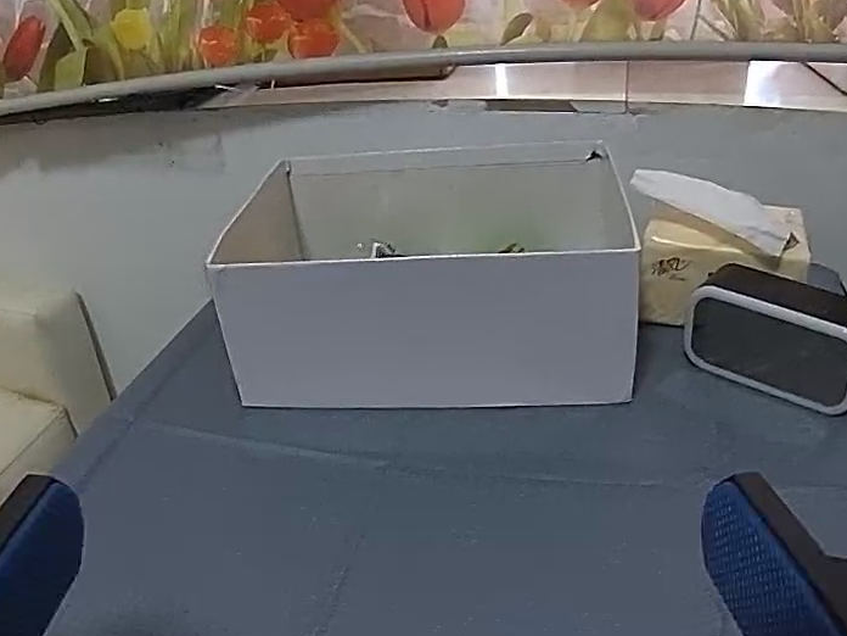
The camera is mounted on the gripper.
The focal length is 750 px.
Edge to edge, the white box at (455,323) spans 28 cm.
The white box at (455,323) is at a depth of 48 cm.
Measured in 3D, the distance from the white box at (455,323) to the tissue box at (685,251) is 19 cm.
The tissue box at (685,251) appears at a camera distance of 53 cm.
